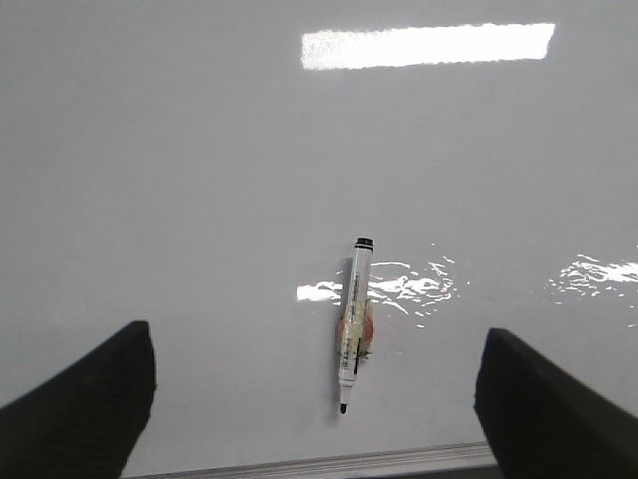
> Give me the depth of the spot at pixel [297, 300]. I need it in cm. Just the number.
42.1
> Give me the depth of the spot at pixel [468, 280]. I need it in cm. Just the number.
43.1
> What is the distance between the camera and the spot at pixel [143, 238]? I need it in cm. Just the number.
42.3
